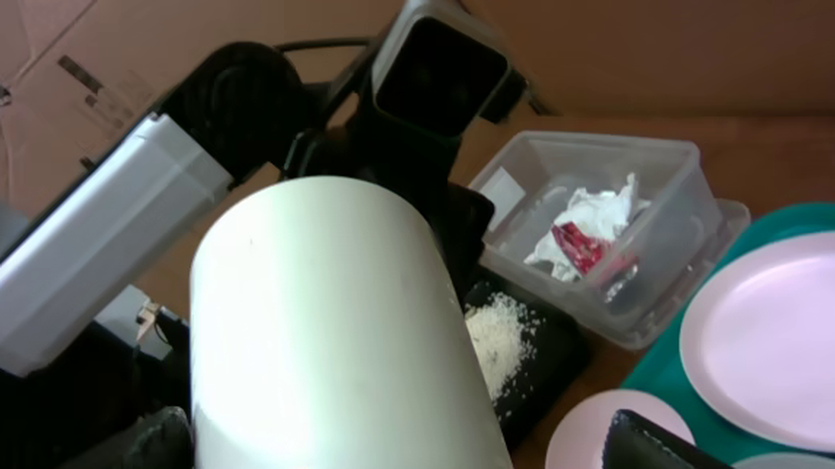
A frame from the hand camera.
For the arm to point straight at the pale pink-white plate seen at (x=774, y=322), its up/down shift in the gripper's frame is 137mm down.
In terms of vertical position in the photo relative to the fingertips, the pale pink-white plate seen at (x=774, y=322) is further up.
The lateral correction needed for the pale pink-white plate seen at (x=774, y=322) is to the right.
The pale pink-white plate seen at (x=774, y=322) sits 388mm from the camera.
